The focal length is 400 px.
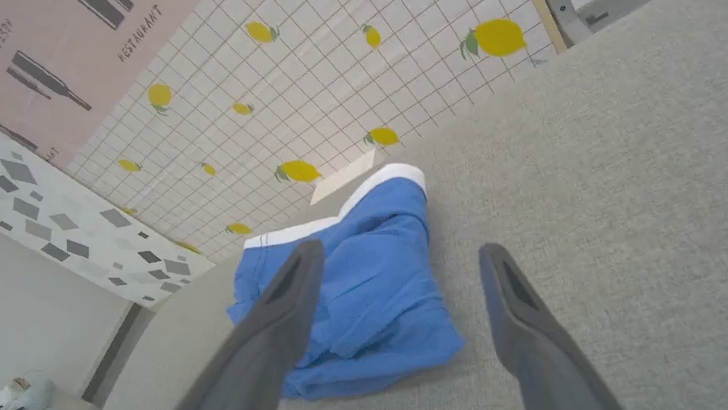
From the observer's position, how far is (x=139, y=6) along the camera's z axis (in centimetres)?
83.2

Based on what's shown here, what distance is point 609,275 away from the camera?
6.97 inches

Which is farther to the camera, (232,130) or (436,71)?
(232,130)

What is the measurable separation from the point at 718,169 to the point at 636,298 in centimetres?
7.5

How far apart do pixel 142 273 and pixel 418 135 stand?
1214 mm

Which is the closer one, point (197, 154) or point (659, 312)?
point (659, 312)

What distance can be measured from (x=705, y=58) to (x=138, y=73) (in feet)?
3.42

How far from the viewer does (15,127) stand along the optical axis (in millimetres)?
1090

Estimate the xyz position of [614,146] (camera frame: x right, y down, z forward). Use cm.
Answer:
(14.6, -3.4, 22.1)

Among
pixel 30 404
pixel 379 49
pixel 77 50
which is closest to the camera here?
pixel 379 49

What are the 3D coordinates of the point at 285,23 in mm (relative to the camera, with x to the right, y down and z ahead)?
(-159, -370, 823)

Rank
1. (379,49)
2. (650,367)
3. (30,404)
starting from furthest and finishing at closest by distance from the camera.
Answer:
(30,404) → (379,49) → (650,367)

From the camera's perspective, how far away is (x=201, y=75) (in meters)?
0.93

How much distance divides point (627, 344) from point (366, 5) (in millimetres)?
772

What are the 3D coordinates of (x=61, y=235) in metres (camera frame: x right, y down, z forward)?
(-1.060, 0.108, 1.421)

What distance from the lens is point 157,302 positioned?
1713 millimetres

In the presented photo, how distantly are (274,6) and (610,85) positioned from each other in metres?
0.71

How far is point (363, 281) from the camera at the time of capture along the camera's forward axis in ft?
0.69

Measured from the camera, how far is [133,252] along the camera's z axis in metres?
1.45

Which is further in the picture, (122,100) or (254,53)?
(122,100)

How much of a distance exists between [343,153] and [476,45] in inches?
16.24

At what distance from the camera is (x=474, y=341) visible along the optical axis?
205 mm

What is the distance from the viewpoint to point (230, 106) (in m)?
0.98
